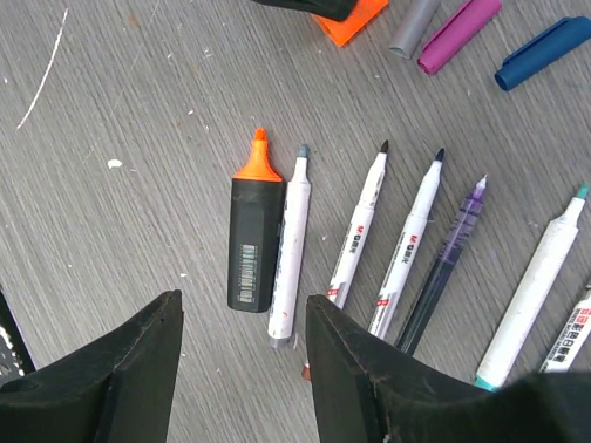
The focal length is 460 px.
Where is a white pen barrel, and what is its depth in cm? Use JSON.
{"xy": [298, 190], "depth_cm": 24.5}
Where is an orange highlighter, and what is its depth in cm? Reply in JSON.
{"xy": [257, 206], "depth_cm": 24.4}
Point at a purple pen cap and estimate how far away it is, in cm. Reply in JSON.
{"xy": [479, 11], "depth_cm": 21.3}
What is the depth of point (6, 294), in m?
0.309
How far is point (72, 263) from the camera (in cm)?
29.4
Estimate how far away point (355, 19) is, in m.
0.225
